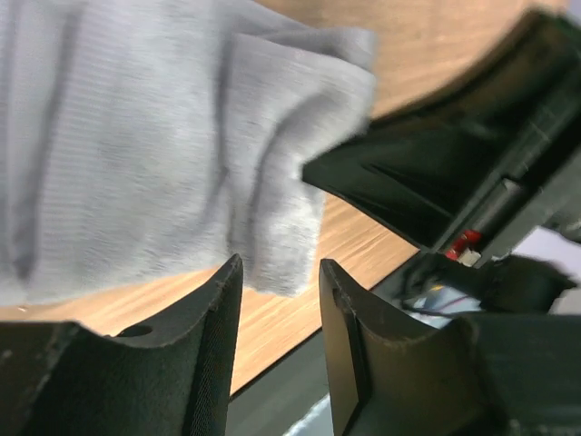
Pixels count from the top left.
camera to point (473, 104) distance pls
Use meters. 0.138
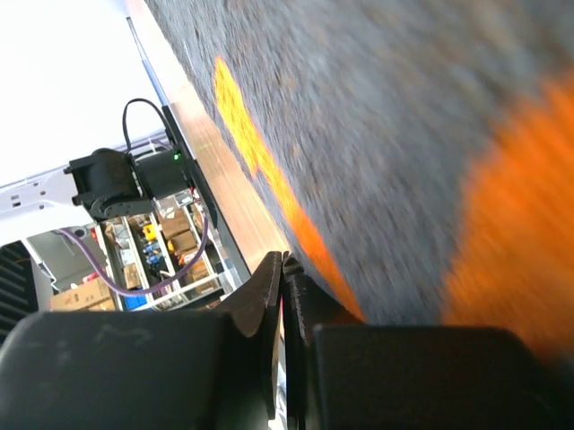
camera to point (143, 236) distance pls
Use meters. 2.863
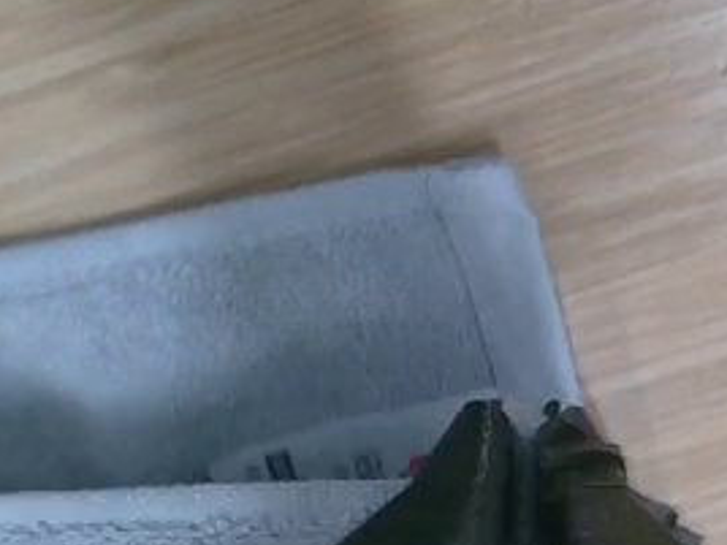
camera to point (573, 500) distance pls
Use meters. 0.104
